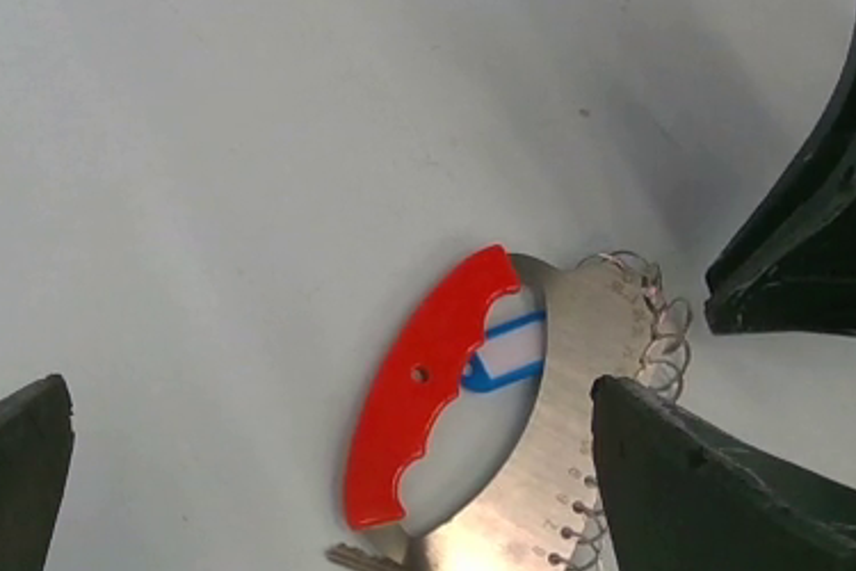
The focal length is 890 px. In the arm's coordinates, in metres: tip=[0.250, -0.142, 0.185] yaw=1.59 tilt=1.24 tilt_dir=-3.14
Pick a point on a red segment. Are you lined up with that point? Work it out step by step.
Red segment: at (416, 380)
Going straight down, the gripper lands at: (304, 517)
Gap right in the picture ≈ 0.041 m
Gap up in the picture ≈ 0.049 m
Picture right, in the arm's axes = (cos(yaw), sin(yaw)) = (cos(1.59), sin(1.59)) = (-0.019, 1.000)
Picture up, in the arm's axes = (-sin(yaw), cos(yaw)) = (-1.000, -0.019)
Move = gap right * picture right + gap up * picture up = 0.041 * (-0.019, 1.000) + 0.049 * (-1.000, -0.019) = (-0.050, 0.040) m
Goal = tip + move = (0.250, -0.142) + (-0.050, 0.040) = (0.200, -0.102) m
Distance to move = sqrt((-0.050)^2 + 0.040^2) = 0.064 m
Lined up (within 0.02 m)? 0.064 >= 0.02, so no
